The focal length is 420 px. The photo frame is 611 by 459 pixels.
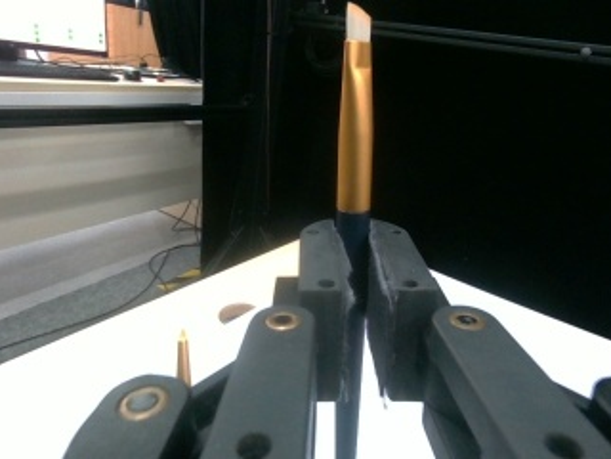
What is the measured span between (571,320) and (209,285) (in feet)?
3.304

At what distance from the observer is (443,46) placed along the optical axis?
1.127 m

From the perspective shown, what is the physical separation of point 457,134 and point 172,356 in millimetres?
1016

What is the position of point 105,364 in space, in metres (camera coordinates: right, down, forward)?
(-0.172, 0.116, 0.358)

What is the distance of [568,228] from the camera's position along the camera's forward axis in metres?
1.027

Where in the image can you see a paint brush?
(352, 144)

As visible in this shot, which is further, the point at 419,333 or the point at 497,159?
the point at 497,159

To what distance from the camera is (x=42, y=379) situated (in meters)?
0.334

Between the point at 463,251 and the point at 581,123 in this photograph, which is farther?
the point at 463,251

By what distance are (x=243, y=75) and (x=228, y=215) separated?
48.7 centimetres

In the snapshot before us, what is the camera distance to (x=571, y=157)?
0.987 m

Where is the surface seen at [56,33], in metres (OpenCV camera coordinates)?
(-0.841, -0.661, 1.400)

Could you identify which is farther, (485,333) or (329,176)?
(329,176)

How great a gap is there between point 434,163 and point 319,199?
45.7 cm

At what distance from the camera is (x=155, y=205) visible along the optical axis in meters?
1.707

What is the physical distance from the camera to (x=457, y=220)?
3.945 feet

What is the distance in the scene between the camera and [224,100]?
130.5 cm

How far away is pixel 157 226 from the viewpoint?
207.3cm
